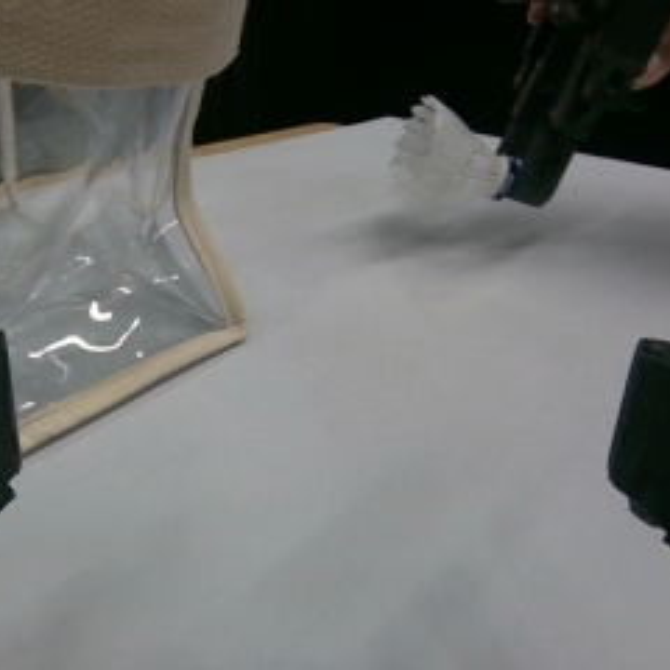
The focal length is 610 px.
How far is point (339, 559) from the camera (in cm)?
17.7
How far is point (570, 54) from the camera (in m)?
0.339
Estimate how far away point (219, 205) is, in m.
0.444
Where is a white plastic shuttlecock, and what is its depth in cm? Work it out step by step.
Position in the image: (448, 166)
Edges: (404, 132), (481, 196)
Span in pixels = sqrt((481 - 404)^2 + (196 - 132)^2) = 100 px
Physical span: about 5.9 cm
Distance from the camera = focal length * physical span / span in pixels = 610 * 5.9 / 100 = 36.0 cm
